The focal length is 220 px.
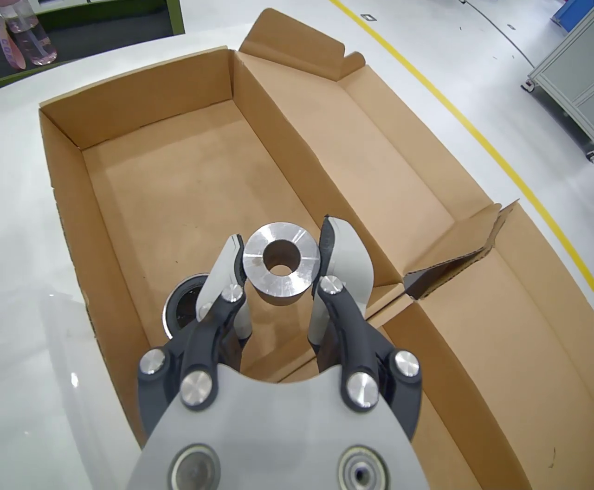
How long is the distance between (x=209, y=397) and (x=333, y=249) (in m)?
0.072

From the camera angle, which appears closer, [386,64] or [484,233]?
[484,233]

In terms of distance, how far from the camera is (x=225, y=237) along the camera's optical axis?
0.779 ft

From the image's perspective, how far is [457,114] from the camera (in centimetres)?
141.2

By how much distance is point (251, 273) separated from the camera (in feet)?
0.361

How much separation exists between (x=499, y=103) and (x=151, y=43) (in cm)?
242.8

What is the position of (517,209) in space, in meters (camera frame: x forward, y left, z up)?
(0.269, -0.306, 0.038)

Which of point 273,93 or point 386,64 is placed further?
point 386,64

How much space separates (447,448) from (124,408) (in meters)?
0.279

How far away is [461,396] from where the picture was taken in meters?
0.166

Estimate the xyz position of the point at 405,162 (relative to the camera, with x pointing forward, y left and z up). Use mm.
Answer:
(321, -176, 113)

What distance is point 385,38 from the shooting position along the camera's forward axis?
1640mm

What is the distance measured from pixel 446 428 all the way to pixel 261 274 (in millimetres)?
252

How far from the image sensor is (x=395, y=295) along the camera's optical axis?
0.168m

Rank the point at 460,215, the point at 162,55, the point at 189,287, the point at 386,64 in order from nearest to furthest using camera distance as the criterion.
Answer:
1. the point at 189,287
2. the point at 460,215
3. the point at 162,55
4. the point at 386,64

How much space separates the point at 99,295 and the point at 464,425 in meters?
0.321

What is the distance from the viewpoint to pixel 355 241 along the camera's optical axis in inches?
4.17

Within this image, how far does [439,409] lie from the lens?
7.73 inches

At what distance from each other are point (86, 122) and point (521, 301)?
1.789 feet

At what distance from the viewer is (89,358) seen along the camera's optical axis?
0.624ft

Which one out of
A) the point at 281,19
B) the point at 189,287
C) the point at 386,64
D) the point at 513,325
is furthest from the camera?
the point at 386,64

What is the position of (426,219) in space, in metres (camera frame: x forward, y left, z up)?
(0.254, -0.163, 0.022)
